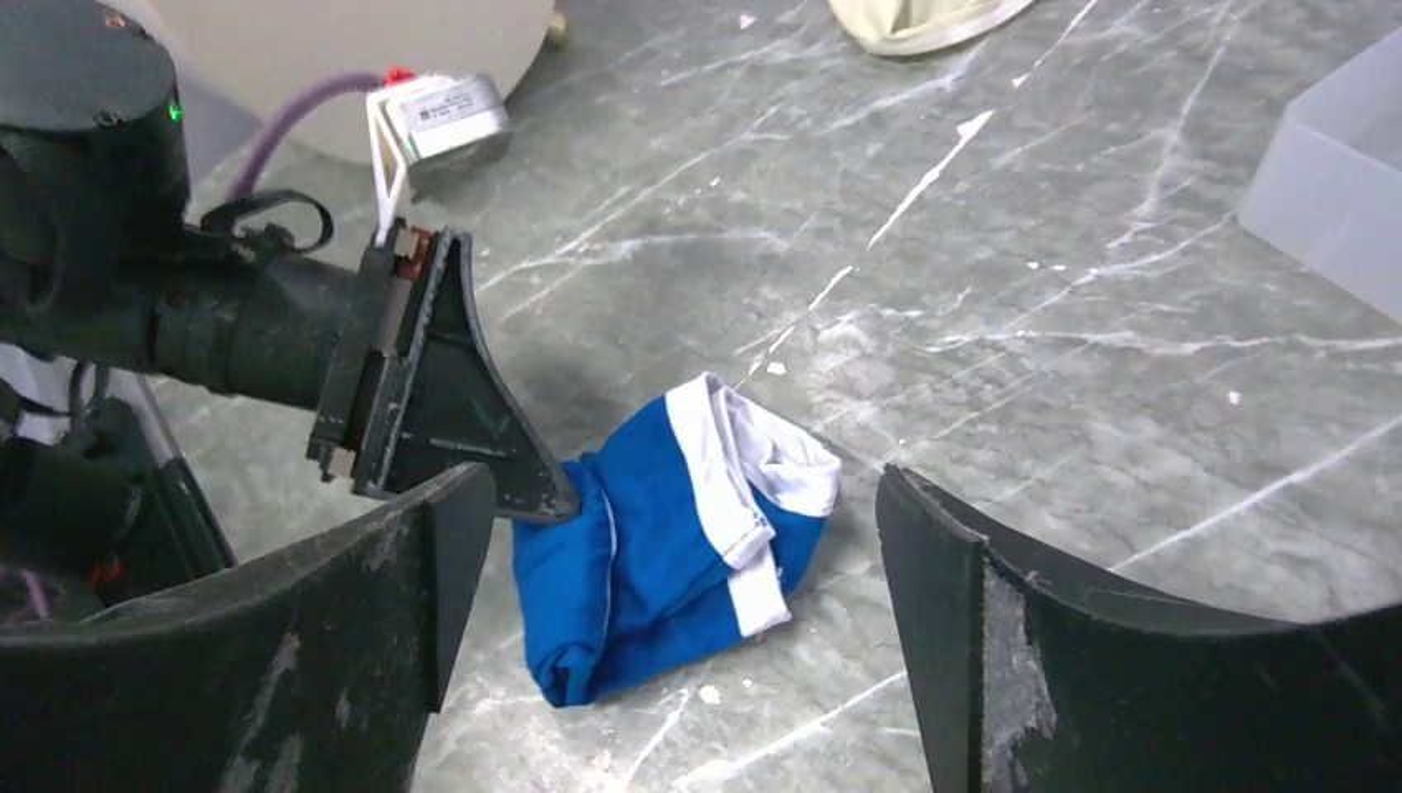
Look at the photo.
Does the width of the cloth at pixel 655,579 exceed 0.06m? Format: JSON
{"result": true}
How far away does the cloth at pixel 655,579 sit from the point where this was shot? I need it in m. Format: JSON
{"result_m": 0.273}
